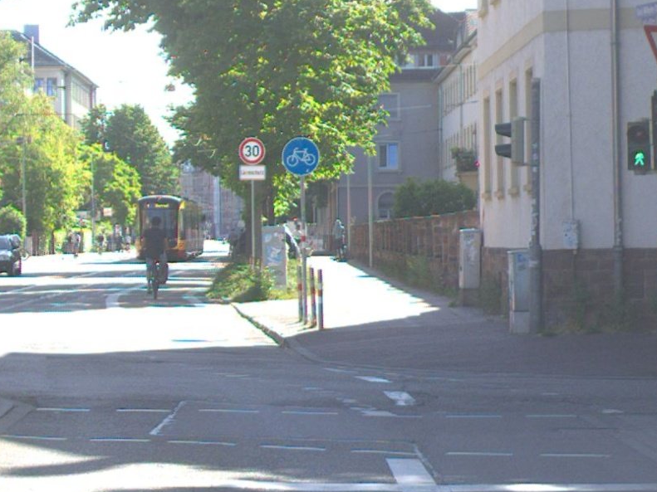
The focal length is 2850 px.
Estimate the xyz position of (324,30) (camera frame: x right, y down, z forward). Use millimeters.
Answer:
(-92, -4807, 63840)

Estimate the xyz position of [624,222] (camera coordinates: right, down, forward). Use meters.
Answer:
(3.78, -0.30, 36.31)

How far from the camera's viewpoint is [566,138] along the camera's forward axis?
3672 centimetres

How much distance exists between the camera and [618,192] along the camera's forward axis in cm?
3632

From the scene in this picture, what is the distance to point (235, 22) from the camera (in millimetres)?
70042

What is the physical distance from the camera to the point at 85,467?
18920 mm

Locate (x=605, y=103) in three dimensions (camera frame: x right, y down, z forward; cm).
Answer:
(354, -181, 3635)

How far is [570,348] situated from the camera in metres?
34.6

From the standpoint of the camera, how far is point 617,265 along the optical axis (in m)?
36.3

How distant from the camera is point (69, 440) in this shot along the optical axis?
21360 mm

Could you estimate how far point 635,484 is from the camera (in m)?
17.9

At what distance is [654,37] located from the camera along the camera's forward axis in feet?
119
